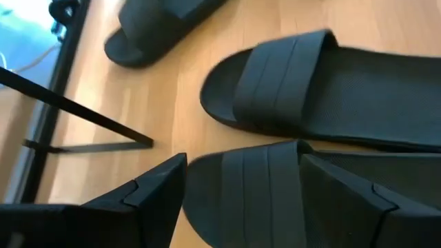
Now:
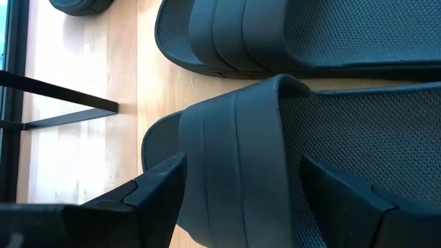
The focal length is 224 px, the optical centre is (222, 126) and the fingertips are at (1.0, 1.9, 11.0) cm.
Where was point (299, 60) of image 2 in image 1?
[305, 129]
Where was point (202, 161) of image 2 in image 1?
[241, 192]
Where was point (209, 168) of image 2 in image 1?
[247, 197]
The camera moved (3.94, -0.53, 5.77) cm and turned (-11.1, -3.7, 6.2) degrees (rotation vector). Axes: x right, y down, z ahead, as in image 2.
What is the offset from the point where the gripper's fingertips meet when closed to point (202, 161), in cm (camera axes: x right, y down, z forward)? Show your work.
Same point in image 1: (241, 192)
Lens distortion: small
Without the rotation = (241, 192) rotated by (11.1, 3.7, -6.2) degrees = (259, 144)
Parallax in x = 259 − 202 = 57 px
Pixels from centre = 259 − 222 = 37 px
Depth = (focal length × move right − pixels from centre × move ahead) ÷ parallax = (224 × 3.94 − 37 × 5.77) ÷ 57 = (882.56 − 213.49) ÷ 57 = 669.07 ÷ 57 = 11.7 cm
Right of the camera = (x − centre x) × depth ÷ focal length = (202 − 222) × 11.7 ÷ 224 = -1.0 cm
Down from the camera = (y − centre y) × depth ÷ focal length = (161 − 126) × 11.7 ÷ 224 = 1.8 cm
Offset = (right, down, depth) − fingertips = (-1.0, 1.8, 11.7) − (1.0, 1.9, 11.0) = (-2.0, -0.1, 0.7) cm
Between the fingers? maybe
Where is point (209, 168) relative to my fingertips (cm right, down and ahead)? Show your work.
Same point in image 1: (247, 197)
Lens distortion: small
Without the rotation = (247, 197) rotated by (11.1, 3.7, -6.2) degrees = (266, 148)
Parallax in x = 266 − 209 = 57 px
Pixels from centre = 266 − 222 = 44 px
Depth = (focal length × move right − pixels from centre × move ahead) ÷ parallax = (224 × 3.94 − 44 × 5.77) ÷ 57 = (882.56 − 253.88) ÷ 57 = 628.68 ÷ 57 = 11.0 cm
Right of the camera = (x − centre x) × depth ÷ focal length = (209 − 222) × 11.0 ÷ 224 = -0.6 cm
Down from the camera = (y − centre y) × depth ÷ focal length = (168 − 126) × 11.0 ÷ 224 = 2.1 cm
Offset = (right, down, depth) − fingertips = (-0.6, 2.1, 11.0) − (1.0, 1.9, 11.0) = (-1.6, 0.2, 0.0) cm
Between the fingers? yes
